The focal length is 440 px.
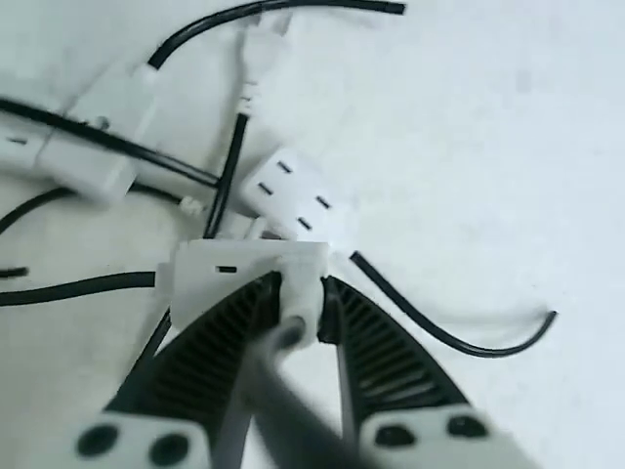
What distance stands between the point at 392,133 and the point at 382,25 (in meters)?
0.05

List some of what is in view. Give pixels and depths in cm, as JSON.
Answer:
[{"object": "slotted socket block", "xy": [288, 194], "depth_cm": 18.4}]

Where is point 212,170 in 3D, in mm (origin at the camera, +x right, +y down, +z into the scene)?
(-42, -26, 198)

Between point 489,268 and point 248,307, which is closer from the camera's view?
point 248,307

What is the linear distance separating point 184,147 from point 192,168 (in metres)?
0.02

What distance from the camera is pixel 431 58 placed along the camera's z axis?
0.22 meters

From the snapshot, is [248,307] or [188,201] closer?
[248,307]

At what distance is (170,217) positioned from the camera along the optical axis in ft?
0.63

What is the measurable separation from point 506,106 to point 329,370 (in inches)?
6.22

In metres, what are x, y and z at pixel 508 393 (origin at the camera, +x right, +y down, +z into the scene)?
(0.096, 0.079, 0.212)

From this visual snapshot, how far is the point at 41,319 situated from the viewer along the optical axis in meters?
0.18

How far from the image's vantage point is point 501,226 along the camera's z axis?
8.66 inches

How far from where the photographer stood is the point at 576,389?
0.714ft

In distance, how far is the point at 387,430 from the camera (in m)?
0.08

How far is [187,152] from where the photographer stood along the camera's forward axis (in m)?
0.20

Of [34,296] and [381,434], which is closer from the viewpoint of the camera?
[381,434]

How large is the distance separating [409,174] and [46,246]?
0.16 m

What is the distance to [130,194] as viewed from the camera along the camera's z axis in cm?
19.1
